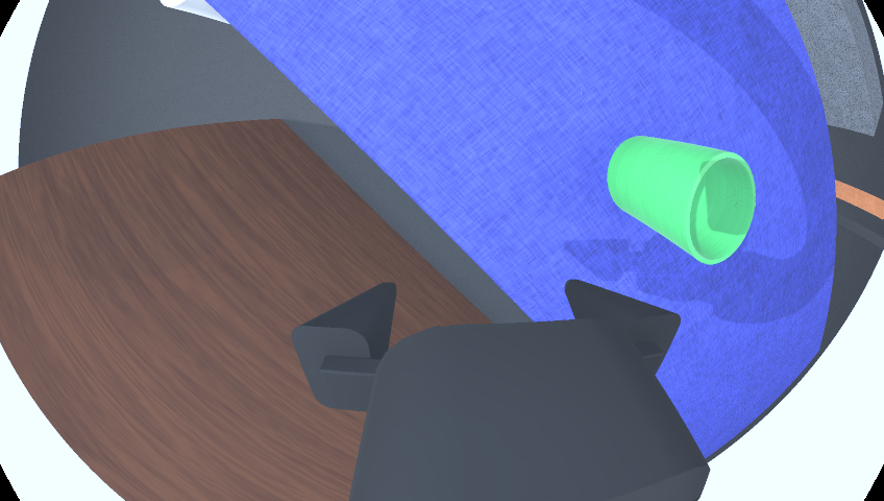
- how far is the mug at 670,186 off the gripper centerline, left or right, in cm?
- right by 10.9cm
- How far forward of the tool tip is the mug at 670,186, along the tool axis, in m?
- 0.033m
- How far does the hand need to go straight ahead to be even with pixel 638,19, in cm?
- 11.4cm
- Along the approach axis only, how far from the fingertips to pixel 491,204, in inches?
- 4.5in
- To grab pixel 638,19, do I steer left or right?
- right
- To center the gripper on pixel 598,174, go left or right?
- right
